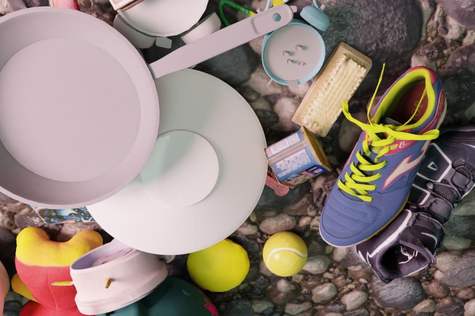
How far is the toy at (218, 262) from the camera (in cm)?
68.5
